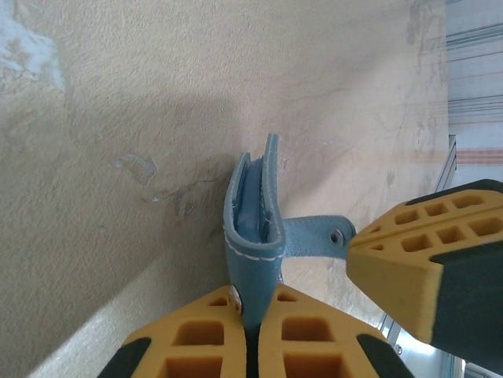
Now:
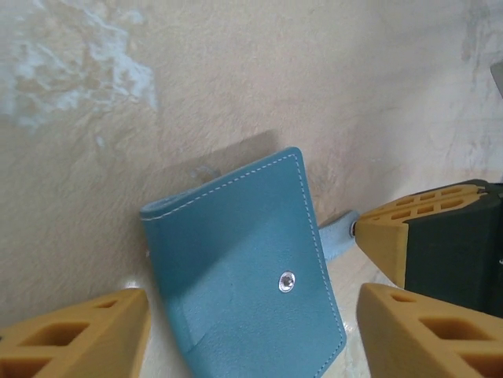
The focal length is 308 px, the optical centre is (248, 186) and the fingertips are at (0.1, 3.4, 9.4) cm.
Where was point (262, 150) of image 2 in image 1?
[202, 134]
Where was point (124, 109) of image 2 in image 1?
[18, 88]
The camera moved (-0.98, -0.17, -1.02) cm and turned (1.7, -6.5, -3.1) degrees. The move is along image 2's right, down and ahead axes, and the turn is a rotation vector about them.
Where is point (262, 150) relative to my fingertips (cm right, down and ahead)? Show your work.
In image 1: (202, 134)
Lens distortion: small
Corrected for the turn = (202, 134) rotated by (-1.7, 6.5, 3.1) degrees = (240, 142)
Disparity in x = 240 − 262 = -22 px
Pixels from centre = 240 − 248 = -8 px
Depth = (focal length × move right − pixels from centre × move ahead) / disparity = (308 × (-0.98) − (-8) × (-1.02)) / (-22) = (-301.84 − 8.16) / (-22) = -310 / (-22) = 14.1 cm
Right of the camera = (x − centre x) × depth / focal length = (262 − 248) × 14.1 / 308 = 0.6 cm
Down from the camera = (y − centre y) × depth / focal length = (150 − 186) × 14.1 / 308 = -1.6 cm
Offset = (right, down, depth) − fingertips = (0.6, -1.6, 14.1) − (0.1, 3.4, 9.4) = (0.5, -5.0, 4.7) cm
Between the fingers? no
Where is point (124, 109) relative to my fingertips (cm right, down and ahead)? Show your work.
In image 1: (18, 88)
Lens distortion: small
Corrected for the turn = (18, 88) rotated by (-1.7, 6.5, 3.1) degrees = (75, 94)
Disparity in x = 75 − 124 = -49 px
Pixels from centre = 75 − 248 = -173 px
Depth = (focal length × move right − pixels from centre × move ahead) / disparity = (308 × (-0.98) − (-173) × (-1.02)) / (-49) = (-301.84 − 176.46) / (-49) = -478.3 / (-49) = 9.8 cm
Right of the camera = (x − centre x) × depth / focal length = (124 − 248) × 9.8 / 308 = -3.9 cm
Down from the camera = (y − centre y) × depth / focal length = (109 − 186) × 9.8 / 308 = -2.5 cm
Offset = (right, down, depth) − fingertips = (-3.9, -2.5, 9.8) − (0.1, 3.4, 9.4) = (-4.0, -5.9, 0.4) cm
Between the fingers? no
